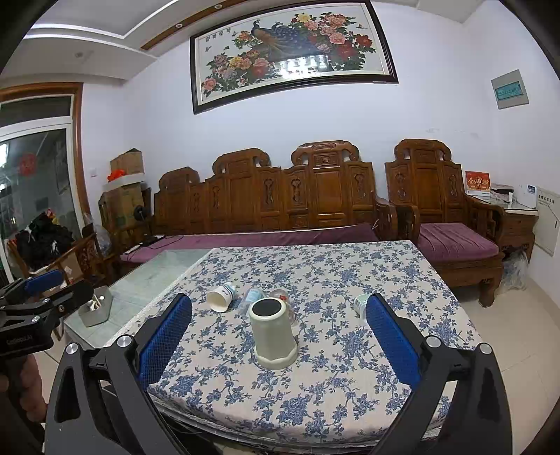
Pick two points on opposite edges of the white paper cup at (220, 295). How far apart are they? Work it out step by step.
Real span ≈ 6.6 cm
Opposite edges: (216, 287), (228, 307)
Span in pixels = sqrt((228 - 216)^2 + (307 - 287)^2) = 23 px
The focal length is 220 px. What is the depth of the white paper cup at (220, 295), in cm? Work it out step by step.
Depth = focal length * real span / span in pixels = 220 * 6.6 / 23 = 63.1 cm
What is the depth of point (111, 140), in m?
1.863
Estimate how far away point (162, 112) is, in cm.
177.8
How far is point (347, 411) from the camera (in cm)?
25.7
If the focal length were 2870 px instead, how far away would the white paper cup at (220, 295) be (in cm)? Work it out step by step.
Depth = focal length * real span / span in pixels = 2870 * 6.6 / 23 = 823.6 cm
